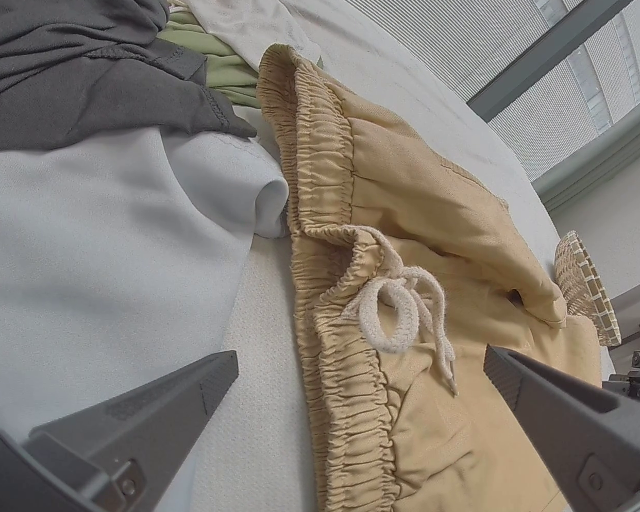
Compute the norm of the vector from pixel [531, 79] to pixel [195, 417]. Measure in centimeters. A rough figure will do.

Between pixel [531, 79] and pixel [195, 417], the distance is 155 cm.

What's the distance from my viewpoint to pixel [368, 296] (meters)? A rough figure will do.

Seen from the camera, pixel [368, 296] lies at a depth of 0.12 m.

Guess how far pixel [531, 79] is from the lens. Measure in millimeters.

The z-distance from the camera to pixel [531, 79] is 846 mm.

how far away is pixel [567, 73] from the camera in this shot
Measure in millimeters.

The range from the camera to pixel [567, 73] is 785 mm.

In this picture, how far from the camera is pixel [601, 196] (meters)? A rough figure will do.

From the lens, pixel [601, 196] is about 1.17 m away.

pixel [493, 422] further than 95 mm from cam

Yes.

